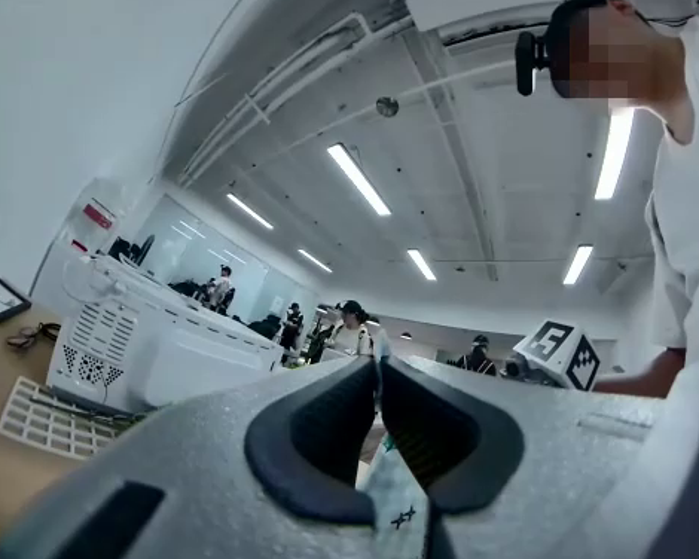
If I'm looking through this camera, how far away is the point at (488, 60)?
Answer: That's 1.19 meters.
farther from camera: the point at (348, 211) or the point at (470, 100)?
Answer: Probably the point at (348, 211).
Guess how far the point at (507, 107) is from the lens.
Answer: It's about 1.55 meters away.
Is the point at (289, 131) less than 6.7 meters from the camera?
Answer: yes
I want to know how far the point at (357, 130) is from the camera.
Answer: 2.69 meters.
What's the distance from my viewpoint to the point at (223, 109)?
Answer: Close to 2.63 meters.
